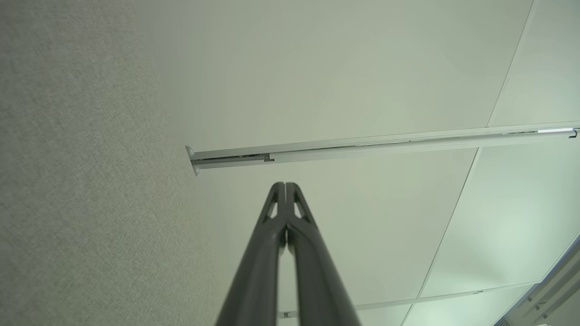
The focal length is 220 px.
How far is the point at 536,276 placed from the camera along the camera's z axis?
49.65 inches

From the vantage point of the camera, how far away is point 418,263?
1105mm

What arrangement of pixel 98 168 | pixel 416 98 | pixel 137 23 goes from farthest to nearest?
pixel 416 98 > pixel 137 23 > pixel 98 168

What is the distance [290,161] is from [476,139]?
0.685 metres

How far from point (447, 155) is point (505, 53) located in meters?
0.359

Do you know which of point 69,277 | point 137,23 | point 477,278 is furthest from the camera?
point 477,278

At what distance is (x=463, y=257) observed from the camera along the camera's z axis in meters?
1.133

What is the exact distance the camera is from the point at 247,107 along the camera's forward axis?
26.63 inches

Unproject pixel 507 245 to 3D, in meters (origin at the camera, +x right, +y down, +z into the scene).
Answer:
(1.146, 0.382, 1.119)

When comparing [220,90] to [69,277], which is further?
[220,90]

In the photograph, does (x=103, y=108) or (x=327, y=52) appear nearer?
(x=103, y=108)

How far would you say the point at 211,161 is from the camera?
767 millimetres

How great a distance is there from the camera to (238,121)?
695 millimetres

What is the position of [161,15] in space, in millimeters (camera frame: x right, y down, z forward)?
(-323, -395, 542)

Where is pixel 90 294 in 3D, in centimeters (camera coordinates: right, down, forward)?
(-15.1, 9.3, 16.1)

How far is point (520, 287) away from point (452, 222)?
849 mm

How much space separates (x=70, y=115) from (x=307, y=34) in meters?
0.579

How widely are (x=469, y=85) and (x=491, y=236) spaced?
830 mm

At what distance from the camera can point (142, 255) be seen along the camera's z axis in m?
0.225

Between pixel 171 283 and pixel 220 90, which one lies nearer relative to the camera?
pixel 171 283

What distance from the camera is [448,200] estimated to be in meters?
0.916

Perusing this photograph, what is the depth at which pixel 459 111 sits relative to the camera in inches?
28.94

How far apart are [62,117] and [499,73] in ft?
3.379
